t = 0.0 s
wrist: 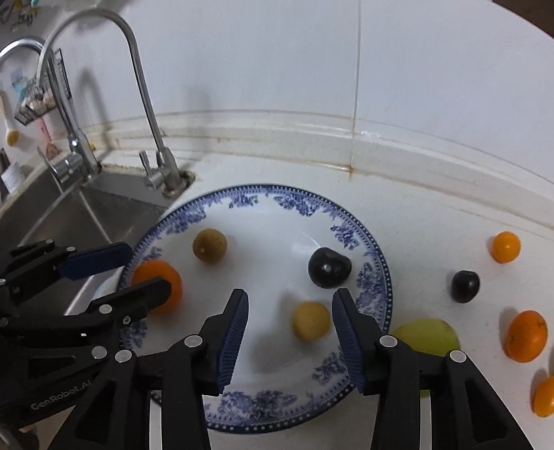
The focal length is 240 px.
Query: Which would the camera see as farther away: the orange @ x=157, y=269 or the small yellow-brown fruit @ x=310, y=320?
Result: The orange sits farther back.
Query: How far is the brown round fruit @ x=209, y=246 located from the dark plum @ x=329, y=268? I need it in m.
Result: I'd say 0.093 metres.
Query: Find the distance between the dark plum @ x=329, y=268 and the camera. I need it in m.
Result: Roughly 0.162 metres.
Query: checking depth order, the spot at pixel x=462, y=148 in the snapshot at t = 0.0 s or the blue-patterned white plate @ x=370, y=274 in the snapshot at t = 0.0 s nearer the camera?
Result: The blue-patterned white plate @ x=370, y=274 in the snapshot at t = 0.0 s, by the look of it.
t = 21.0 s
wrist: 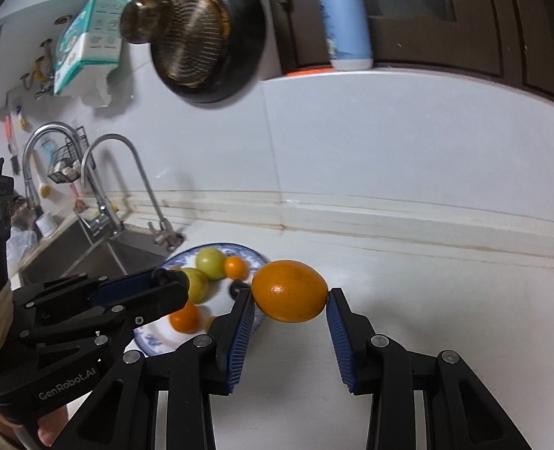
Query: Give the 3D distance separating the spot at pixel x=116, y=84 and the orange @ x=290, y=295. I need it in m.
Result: That's roughly 0.612 metres.
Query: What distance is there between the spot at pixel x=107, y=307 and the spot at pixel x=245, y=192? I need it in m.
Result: Estimated: 0.358 metres.
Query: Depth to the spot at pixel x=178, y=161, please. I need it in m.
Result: 0.468 metres or so.
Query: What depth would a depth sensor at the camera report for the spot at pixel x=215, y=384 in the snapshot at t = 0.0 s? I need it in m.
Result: About 0.061 metres from the camera.
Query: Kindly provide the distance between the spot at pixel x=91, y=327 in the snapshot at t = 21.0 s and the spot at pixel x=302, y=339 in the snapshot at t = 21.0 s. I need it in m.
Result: Around 0.214 metres, point to point.
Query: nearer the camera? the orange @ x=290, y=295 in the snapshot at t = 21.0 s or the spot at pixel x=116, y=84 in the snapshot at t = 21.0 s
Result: The orange @ x=290, y=295 in the snapshot at t = 21.0 s is closest.
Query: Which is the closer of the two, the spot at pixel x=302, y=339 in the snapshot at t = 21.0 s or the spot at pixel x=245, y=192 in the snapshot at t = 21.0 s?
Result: The spot at pixel x=302, y=339 in the snapshot at t = 21.0 s sits closer.
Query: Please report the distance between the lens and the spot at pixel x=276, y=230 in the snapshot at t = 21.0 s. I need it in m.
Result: It's about 0.428 metres away.
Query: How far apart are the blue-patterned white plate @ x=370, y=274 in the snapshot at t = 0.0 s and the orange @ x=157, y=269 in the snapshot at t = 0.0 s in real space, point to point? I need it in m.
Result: roughly 0.155 metres
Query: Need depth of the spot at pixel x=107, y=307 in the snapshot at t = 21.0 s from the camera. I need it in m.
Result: 0.100 metres or so.
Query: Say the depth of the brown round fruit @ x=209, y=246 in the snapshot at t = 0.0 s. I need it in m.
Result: Around 0.187 metres.
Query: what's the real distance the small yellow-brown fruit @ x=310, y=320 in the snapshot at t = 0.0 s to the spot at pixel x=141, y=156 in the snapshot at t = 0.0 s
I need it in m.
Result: Close to 0.251 metres.
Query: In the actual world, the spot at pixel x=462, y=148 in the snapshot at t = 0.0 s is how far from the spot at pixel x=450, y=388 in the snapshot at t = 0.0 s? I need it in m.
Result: 0.274 metres or so.
